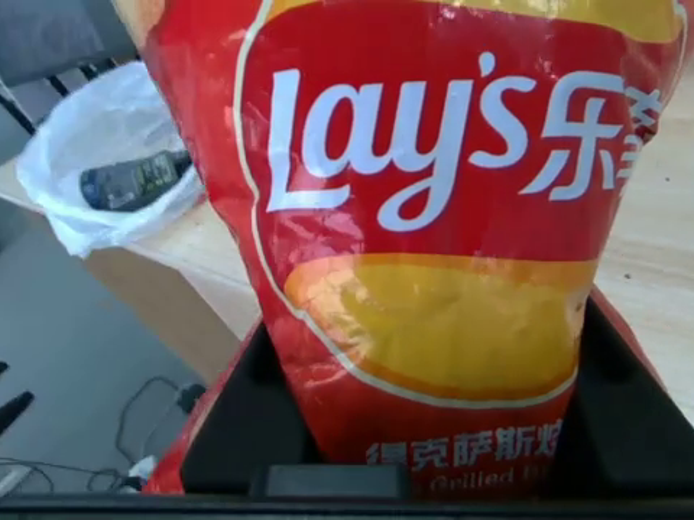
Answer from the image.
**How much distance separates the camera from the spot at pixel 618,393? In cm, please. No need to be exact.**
8 cm

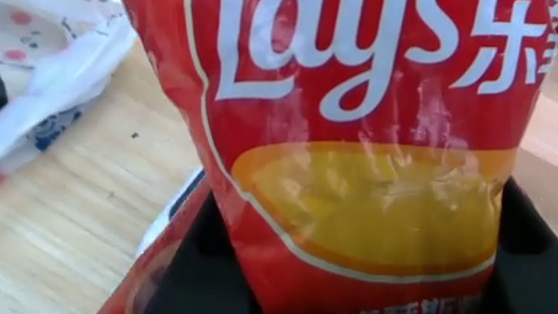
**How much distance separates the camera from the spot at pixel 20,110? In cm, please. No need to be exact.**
29 cm

